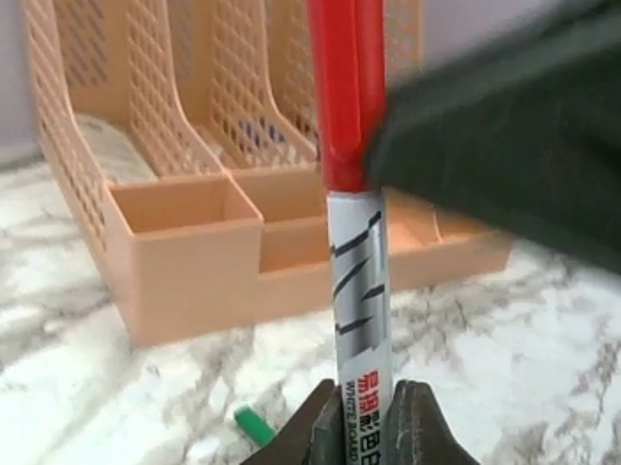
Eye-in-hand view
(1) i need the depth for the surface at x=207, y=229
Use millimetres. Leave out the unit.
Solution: 442
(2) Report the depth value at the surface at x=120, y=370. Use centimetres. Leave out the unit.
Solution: 45.0
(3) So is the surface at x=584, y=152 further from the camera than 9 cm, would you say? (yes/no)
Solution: yes
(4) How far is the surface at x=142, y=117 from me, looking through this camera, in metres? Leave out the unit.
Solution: 0.674
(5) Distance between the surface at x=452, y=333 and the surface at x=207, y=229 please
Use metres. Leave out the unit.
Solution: 0.203
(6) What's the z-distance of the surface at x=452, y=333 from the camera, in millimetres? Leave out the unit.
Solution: 519
